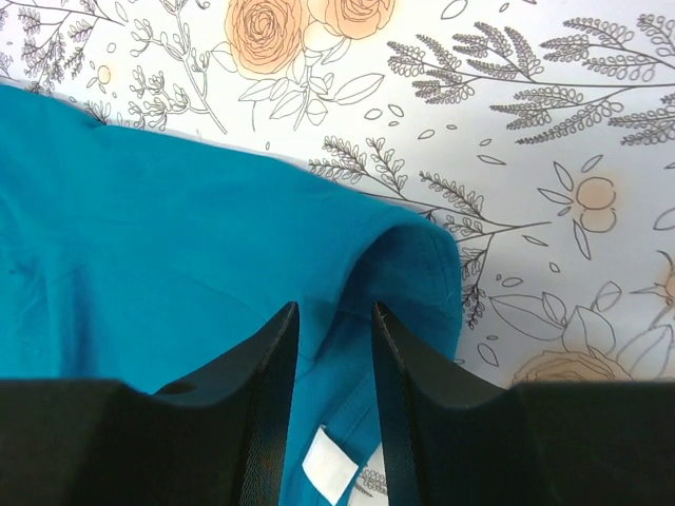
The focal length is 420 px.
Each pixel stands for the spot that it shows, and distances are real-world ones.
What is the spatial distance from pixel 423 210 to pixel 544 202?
0.040 meters

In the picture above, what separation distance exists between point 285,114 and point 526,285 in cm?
11.2

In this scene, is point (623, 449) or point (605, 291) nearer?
point (623, 449)

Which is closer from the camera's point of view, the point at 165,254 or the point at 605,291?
the point at 605,291

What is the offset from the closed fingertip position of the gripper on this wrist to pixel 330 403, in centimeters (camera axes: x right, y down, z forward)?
(-0.2, 4.3, 2.7)

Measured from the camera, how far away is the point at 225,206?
182 mm

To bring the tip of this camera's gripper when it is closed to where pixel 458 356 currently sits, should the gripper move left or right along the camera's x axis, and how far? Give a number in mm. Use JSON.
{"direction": "right", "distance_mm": 47}

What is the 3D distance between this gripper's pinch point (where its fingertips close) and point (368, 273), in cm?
2.0

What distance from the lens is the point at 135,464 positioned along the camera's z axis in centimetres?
3.7

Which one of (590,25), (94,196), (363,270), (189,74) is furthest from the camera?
(94,196)

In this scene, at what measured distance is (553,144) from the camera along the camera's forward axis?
5.13 inches

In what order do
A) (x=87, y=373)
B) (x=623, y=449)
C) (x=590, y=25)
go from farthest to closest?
1. (x=87, y=373)
2. (x=590, y=25)
3. (x=623, y=449)

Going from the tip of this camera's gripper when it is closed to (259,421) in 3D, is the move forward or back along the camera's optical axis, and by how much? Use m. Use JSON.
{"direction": "back", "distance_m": 0.077}

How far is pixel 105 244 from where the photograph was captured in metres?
0.217

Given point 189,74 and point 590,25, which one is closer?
point 590,25

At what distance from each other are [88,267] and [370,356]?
165mm

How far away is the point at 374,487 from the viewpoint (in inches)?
7.17

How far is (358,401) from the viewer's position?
17.2cm

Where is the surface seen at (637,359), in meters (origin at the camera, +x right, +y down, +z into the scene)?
(0.096, 0.033, 0.132)

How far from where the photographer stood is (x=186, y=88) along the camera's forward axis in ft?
0.607

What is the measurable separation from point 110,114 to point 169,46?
0.051 m

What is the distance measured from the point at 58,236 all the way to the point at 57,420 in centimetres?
24.0

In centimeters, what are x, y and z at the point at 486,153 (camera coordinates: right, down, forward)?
(5.0, -3.5, 13.9)

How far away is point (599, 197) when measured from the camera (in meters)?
0.128

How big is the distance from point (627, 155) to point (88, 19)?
241 millimetres

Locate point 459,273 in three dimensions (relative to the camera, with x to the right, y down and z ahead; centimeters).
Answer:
(4.3, 0.6, 14.5)

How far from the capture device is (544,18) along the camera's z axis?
0.125m
